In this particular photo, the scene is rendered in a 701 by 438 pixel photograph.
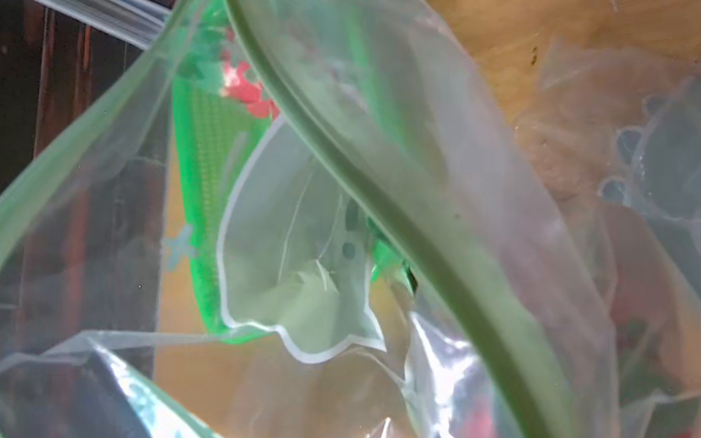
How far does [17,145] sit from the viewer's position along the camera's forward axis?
702mm

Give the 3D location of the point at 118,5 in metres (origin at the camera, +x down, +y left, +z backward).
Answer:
(-0.302, 0.351, -0.788)

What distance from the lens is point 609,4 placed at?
36.8 centimetres

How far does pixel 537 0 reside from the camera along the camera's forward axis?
407 mm

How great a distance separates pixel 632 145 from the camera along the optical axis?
0.341m

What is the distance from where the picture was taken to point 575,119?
1.219 ft

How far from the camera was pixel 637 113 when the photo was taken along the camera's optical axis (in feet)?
1.126

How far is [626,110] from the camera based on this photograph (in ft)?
1.142

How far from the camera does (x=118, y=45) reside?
820mm

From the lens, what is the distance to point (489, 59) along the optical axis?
1.404 feet
